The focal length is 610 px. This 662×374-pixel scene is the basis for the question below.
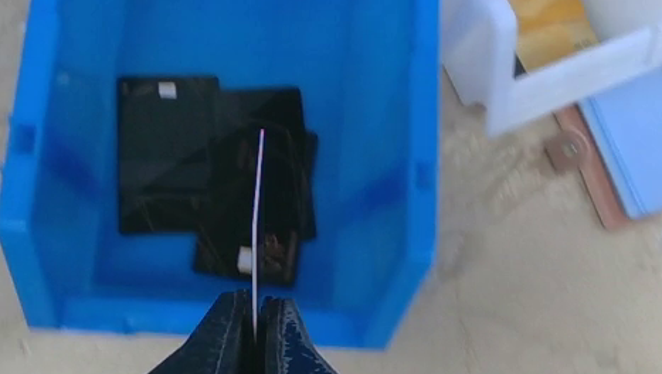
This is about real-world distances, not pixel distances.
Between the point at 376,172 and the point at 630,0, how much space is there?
0.631ft

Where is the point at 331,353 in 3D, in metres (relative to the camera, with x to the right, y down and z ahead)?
(0.000, 0.087, 0.316)

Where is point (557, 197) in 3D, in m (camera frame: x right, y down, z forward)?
(0.130, 0.006, 0.359)

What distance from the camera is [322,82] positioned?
0.341 meters

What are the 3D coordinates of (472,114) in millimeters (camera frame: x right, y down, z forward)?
(81, -42, 357)

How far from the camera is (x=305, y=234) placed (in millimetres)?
322

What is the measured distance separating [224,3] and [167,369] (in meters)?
0.280

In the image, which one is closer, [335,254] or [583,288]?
[335,254]

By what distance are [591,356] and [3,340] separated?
31.2 centimetres

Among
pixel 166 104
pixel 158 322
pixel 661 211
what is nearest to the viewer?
pixel 158 322

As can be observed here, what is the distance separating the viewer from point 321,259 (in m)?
0.323

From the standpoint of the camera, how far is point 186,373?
90 mm

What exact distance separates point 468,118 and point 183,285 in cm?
18.5

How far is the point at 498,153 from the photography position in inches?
14.03

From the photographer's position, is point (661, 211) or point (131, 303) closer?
point (131, 303)

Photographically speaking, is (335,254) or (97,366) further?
(335,254)

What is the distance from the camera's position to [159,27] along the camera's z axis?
0.329m

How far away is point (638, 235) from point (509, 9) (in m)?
0.169

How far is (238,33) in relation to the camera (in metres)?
0.337

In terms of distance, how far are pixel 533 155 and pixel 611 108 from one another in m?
0.051

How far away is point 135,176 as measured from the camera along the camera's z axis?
30.6 centimetres

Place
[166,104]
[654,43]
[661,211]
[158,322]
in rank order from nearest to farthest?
[158,322] < [166,104] < [654,43] < [661,211]

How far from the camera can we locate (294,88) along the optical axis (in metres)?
0.335
